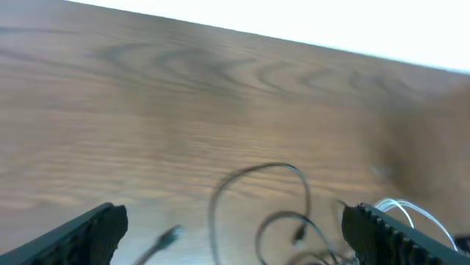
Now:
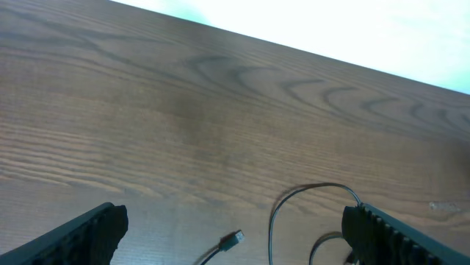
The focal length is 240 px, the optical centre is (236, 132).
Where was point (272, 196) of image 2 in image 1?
[209, 185]
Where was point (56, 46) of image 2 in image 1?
out of view
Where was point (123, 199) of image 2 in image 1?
[37, 214]
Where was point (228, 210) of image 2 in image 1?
[163, 206]
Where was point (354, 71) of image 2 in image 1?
[289, 47]
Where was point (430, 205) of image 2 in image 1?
[372, 170]
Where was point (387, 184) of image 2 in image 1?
[329, 156]
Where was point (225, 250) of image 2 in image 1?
[162, 249]
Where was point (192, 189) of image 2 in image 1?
[119, 190]
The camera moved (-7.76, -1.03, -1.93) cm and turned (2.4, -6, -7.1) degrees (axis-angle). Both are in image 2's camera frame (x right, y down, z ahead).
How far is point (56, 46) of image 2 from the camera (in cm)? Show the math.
In image 1: out of view, so can't triangulate
Depth by eye ~ 41.3 cm
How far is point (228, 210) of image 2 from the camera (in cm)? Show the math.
In image 1: (163, 206)
Lens distortion: small
With the camera's turn undone = (163, 206) rotated by (-2.4, 6, 7.1) degrees = (180, 207)
Disparity in x = 180 - 228 = -48 px
Pixels from centre = 180 - 236 = -56 px
Depth = (focal length * move right - pixels from centre * move ahead) / disparity = (240 * (-7.76) - (-56) * (-1.93)) / (-48) = (-1862.4 - 108.08) / (-48) = -1970.48 / (-48) = 41.1 cm
